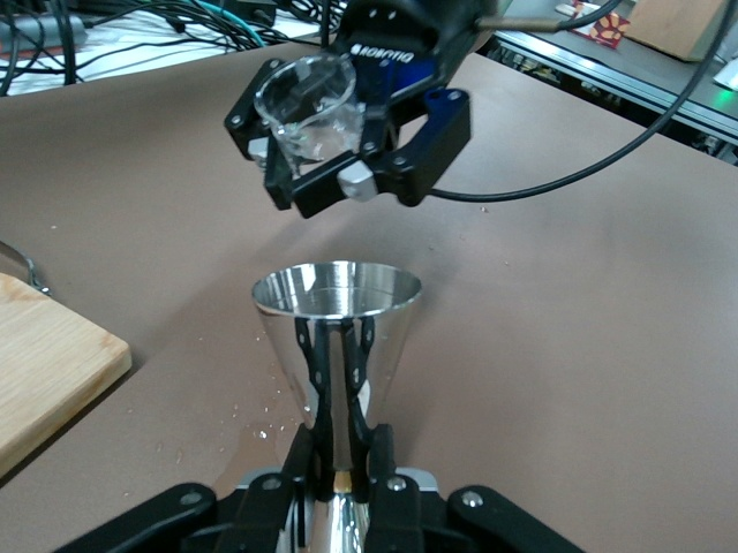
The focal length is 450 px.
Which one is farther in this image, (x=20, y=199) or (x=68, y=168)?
(x=68, y=168)

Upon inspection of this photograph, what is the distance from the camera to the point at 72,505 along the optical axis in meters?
0.188

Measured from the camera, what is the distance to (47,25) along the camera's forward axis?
1.510ft

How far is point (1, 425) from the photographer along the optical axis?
0.611 ft

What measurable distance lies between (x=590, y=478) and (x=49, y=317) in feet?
1.041

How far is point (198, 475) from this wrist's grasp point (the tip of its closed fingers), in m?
0.091

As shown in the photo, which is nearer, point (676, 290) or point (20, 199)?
point (20, 199)

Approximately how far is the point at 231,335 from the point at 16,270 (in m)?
0.130

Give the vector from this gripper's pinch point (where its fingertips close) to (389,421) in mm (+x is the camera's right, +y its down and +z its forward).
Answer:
(20, 19, 95)

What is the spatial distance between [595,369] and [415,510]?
0.287 metres

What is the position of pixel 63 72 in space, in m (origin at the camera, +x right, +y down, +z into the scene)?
(-0.314, -0.213, 0.449)

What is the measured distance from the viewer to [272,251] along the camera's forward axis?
0.340 m

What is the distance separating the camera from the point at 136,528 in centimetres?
9.8

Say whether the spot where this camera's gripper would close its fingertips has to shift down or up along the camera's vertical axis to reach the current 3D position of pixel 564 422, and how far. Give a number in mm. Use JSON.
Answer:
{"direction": "down", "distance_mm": 31}

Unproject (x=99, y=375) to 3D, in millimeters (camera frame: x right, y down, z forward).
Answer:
(-133, 46, 216)

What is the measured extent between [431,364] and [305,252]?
13.1cm

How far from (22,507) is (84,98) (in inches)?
15.41

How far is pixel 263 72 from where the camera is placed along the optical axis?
23.9cm

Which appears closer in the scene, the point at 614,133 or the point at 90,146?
the point at 90,146

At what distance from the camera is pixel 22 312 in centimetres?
22.6

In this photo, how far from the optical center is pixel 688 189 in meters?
0.730

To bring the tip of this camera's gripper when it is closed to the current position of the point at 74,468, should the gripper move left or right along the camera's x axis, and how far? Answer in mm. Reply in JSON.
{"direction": "left", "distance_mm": 123}

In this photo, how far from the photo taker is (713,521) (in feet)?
0.880

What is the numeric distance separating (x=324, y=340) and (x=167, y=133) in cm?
39.6

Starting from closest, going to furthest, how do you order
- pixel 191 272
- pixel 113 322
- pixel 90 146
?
pixel 113 322 → pixel 191 272 → pixel 90 146

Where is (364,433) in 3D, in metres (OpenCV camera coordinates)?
(-0.002, 0.044, 0.129)

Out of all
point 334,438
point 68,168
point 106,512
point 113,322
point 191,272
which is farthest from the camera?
point 68,168
